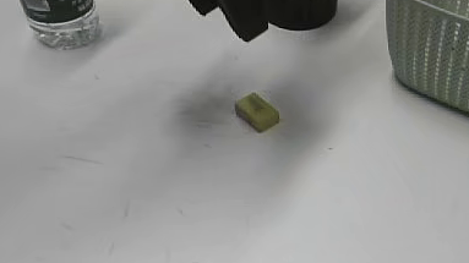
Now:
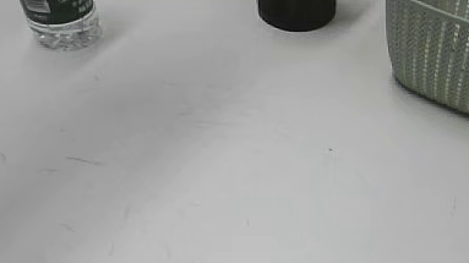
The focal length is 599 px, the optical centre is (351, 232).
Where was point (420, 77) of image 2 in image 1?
[421, 76]
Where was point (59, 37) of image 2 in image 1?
[59, 35]
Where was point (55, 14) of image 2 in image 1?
[55, 12]
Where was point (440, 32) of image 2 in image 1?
[440, 30]
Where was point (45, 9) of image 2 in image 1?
[45, 7]
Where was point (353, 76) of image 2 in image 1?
[353, 75]
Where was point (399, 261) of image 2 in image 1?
[400, 260]
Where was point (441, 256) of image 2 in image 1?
[441, 255]
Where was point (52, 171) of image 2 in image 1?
[51, 170]
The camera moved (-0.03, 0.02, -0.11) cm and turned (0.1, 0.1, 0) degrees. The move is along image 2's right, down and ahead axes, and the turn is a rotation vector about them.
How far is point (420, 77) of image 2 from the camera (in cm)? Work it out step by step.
Same point in image 1: (421, 76)
Lens distortion: small
Corrected for the turn = (421, 76) rotated by (-0.1, -0.1, 0) degrees = (420, 77)
Parallax in x = 420 - 420 = 0 px, too small to triangulate
Depth by eye ≈ 49.9 cm
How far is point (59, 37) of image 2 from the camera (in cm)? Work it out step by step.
Same point in image 1: (59, 35)
Lens distortion: small
Corrected for the turn = (59, 35) rotated by (-0.1, -0.1, 0) degrees = (58, 36)
Parallax in x = 58 - 59 = -1 px, too small to triangulate
Depth by eye ≈ 52.1 cm
